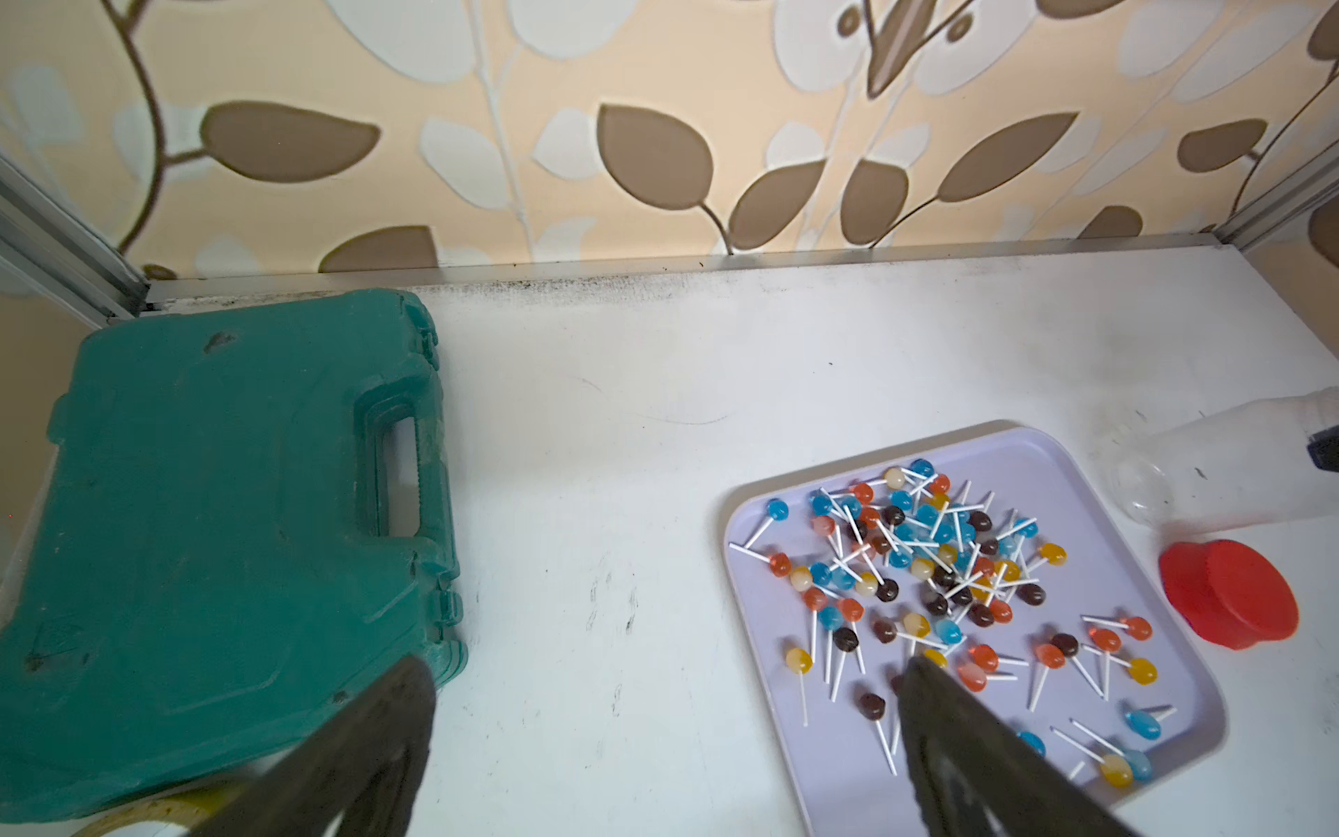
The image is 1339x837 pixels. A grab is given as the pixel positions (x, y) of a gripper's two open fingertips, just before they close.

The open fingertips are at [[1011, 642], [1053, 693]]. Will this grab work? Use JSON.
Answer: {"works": false, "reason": "slips"}

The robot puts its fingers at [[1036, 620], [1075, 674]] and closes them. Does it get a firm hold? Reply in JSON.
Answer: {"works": true}

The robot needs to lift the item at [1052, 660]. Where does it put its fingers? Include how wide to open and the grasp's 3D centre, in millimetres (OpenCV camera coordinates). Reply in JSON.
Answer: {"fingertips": [[1030, 624], [1070, 677]], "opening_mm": 36, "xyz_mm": [264, 151, 323]}

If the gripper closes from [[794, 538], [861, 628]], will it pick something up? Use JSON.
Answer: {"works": false, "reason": "slips"}

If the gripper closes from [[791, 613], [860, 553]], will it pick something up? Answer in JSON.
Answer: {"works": true}

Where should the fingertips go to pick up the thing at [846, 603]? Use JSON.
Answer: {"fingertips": [[794, 647], [851, 544]]}

